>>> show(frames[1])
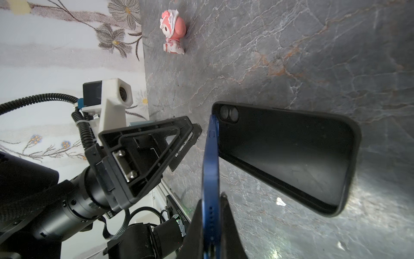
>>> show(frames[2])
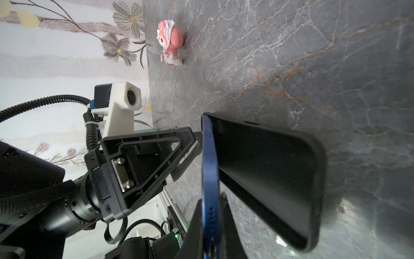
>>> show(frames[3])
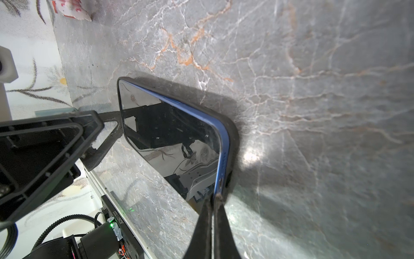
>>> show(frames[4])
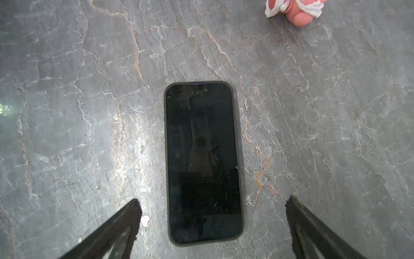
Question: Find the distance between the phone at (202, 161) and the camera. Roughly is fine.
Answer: approximately 0.15 meters

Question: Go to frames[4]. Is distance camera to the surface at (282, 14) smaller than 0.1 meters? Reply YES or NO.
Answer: NO

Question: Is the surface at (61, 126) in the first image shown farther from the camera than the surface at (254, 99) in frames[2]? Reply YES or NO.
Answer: YES

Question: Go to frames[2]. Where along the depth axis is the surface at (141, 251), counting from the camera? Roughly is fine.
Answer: approximately 0.31 meters

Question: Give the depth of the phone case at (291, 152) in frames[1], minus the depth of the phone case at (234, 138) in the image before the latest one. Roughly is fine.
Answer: 0.04 meters

